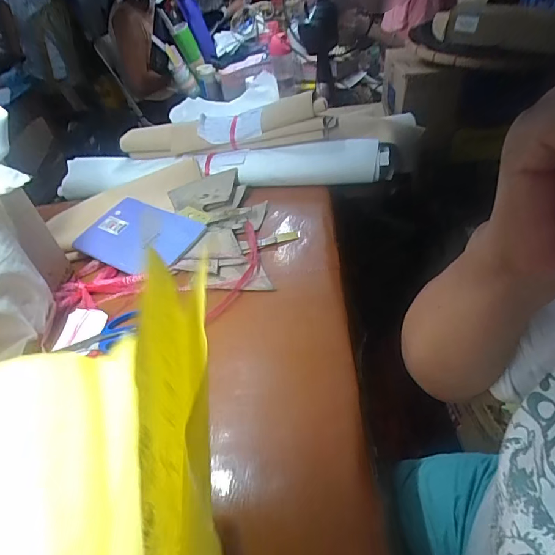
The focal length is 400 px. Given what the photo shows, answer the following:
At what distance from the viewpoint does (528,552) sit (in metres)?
0.27

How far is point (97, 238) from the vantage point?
2.294 ft

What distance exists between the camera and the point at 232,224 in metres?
0.73

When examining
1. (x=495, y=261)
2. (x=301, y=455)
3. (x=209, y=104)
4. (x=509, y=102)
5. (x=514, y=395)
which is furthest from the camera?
(x=209, y=104)

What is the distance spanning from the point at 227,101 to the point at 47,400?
1.27 metres

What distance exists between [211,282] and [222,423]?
237 millimetres

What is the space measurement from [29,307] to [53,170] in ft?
4.77

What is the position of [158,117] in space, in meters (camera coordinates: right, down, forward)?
(-0.468, -0.632, 1.583)

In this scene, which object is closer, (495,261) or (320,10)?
(495,261)

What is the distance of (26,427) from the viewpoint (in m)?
0.28

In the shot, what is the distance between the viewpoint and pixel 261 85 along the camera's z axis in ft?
4.25

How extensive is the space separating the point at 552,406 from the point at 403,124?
768 mm

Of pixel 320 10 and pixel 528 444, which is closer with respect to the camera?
pixel 528 444

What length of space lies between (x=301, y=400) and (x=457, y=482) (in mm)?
215

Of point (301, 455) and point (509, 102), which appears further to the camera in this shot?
point (509, 102)

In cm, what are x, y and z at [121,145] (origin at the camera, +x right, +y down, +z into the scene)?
(-32.0, -27.2, 82.7)

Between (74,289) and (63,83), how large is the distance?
5.422ft

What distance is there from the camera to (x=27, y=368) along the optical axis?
11.68 inches

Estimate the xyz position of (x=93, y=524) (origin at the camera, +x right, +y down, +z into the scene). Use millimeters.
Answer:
(-105, 140, 229)

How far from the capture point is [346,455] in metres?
0.43

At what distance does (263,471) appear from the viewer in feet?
1.38

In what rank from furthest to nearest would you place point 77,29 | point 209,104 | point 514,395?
1. point 77,29
2. point 209,104
3. point 514,395

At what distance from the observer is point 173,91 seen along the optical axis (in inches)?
54.17
